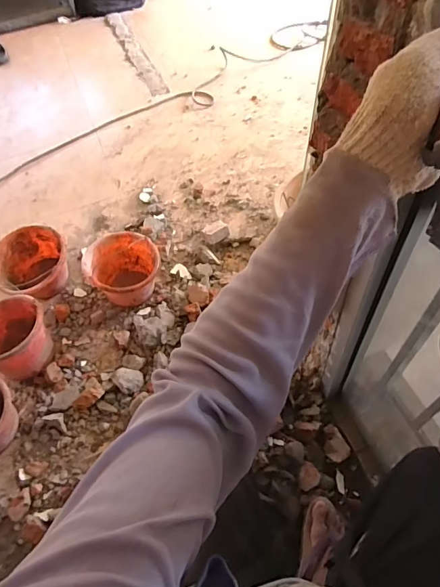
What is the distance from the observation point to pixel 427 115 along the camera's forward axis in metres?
0.245

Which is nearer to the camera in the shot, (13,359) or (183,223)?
(13,359)

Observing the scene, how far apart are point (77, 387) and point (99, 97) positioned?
1669 millimetres

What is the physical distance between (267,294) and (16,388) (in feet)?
3.846

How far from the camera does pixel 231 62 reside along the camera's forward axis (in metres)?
2.235

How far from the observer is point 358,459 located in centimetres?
100.5

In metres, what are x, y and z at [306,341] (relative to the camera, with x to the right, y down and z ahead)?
(0.074, 0.040, 0.334)

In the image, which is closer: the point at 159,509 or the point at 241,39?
the point at 159,509

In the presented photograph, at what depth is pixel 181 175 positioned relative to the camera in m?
1.728

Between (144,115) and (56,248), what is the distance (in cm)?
94.6

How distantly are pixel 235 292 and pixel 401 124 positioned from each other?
6.47 inches

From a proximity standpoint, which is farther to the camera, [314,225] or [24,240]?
[24,240]

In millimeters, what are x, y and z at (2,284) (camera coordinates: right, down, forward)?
(-692, -32, 1303)

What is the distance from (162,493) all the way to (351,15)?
0.500 metres

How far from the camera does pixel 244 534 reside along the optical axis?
1.712ft

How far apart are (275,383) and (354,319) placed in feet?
1.494

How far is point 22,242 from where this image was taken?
1.377 m

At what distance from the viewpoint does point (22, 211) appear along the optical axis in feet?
5.601

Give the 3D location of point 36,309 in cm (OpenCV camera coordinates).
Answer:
(-54.1, 4.7, 120.8)

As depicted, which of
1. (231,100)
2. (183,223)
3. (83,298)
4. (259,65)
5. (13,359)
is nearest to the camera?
(13,359)

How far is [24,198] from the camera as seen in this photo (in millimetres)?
1749

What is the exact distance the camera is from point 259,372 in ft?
1.052

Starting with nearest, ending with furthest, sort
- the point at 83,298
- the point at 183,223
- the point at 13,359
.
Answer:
the point at 13,359
the point at 83,298
the point at 183,223
